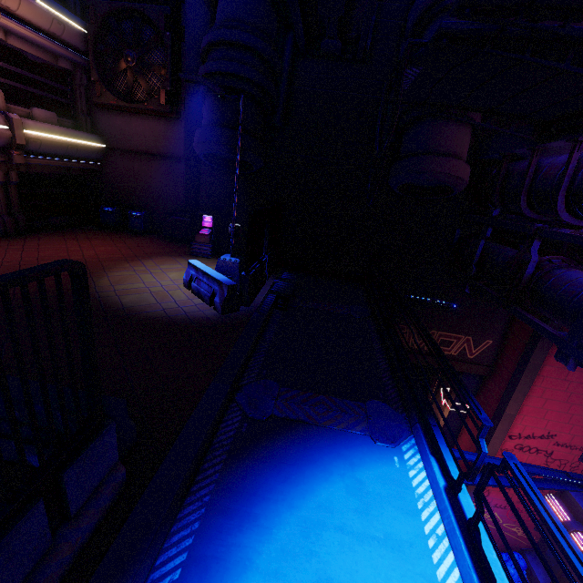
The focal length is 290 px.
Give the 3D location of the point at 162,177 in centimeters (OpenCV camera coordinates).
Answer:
(-702, -623, 1588)

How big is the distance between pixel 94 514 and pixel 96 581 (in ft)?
1.78

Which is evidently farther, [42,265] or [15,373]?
[15,373]

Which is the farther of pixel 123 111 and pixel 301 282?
pixel 123 111

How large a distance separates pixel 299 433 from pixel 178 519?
6.62ft

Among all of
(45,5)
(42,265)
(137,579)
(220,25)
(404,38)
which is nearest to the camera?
(42,265)

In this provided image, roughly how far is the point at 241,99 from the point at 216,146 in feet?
6.62

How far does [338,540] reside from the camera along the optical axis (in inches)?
133

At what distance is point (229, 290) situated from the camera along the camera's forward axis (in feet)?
26.0

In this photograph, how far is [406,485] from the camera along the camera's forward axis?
13.6 ft

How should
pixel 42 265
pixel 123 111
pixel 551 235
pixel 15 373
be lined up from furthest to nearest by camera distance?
pixel 123 111 → pixel 551 235 → pixel 15 373 → pixel 42 265

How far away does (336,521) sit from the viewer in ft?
11.7

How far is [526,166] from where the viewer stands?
9156mm

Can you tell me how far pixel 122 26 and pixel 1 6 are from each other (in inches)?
175

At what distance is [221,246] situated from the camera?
546 inches

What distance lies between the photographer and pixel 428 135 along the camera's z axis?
9.48 m

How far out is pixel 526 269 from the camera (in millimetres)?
7875

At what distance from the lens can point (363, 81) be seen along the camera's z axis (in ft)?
37.9

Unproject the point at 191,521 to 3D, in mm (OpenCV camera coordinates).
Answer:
(-1148, 2646, 3354)

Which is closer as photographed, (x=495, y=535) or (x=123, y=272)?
(x=123, y=272)

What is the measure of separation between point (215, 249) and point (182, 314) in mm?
6730

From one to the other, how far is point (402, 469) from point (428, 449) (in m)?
0.58

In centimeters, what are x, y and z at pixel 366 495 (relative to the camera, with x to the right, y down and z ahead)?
(101, 274, 393)
